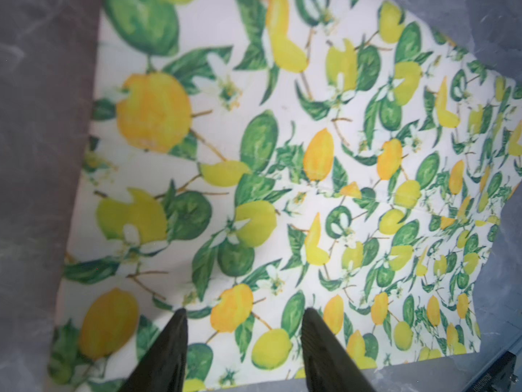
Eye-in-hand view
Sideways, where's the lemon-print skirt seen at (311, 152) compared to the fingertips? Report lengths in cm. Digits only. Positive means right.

3.3

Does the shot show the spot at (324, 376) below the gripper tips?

yes

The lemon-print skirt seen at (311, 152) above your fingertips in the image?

yes

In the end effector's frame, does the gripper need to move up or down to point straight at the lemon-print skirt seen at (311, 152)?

up

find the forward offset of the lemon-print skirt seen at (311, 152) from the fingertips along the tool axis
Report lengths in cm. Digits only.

4.9

